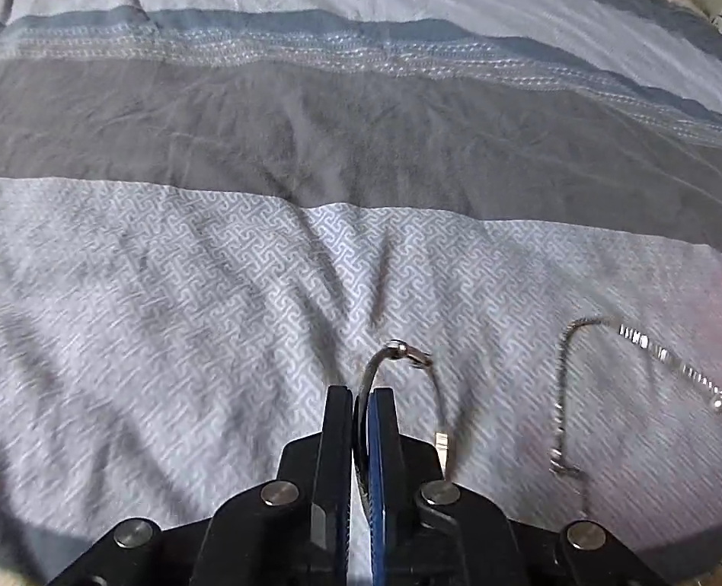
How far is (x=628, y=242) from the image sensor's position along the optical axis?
0.257 m

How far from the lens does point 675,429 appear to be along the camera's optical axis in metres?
0.188

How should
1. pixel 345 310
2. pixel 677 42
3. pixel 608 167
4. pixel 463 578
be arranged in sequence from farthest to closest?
1. pixel 677 42
2. pixel 608 167
3. pixel 345 310
4. pixel 463 578

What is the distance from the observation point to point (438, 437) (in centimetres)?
17.7

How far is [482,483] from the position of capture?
0.552ft

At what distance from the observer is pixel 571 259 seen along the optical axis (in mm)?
243

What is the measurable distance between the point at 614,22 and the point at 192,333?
73.7 cm

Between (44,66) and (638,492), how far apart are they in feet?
1.649

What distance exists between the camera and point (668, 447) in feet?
0.598

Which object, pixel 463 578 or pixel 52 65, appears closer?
pixel 463 578

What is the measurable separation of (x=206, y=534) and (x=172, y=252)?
0.169 m

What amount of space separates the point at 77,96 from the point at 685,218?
45.7 cm

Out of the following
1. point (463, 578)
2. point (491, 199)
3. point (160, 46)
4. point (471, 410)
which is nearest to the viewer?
point (463, 578)

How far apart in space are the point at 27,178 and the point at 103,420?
0.168m

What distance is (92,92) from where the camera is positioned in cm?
28.3

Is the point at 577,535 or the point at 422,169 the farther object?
the point at 422,169

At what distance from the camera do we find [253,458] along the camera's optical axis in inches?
6.46

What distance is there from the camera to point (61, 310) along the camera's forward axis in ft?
0.602

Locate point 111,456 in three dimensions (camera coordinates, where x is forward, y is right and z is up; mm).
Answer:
(153, -95, -63)

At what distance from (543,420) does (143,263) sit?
0.640 ft

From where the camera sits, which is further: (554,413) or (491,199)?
(491,199)

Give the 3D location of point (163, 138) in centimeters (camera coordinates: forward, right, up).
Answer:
(26.2, -12.3, 9.5)

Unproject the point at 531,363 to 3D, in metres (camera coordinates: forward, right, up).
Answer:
(0.202, 0.077, -0.032)
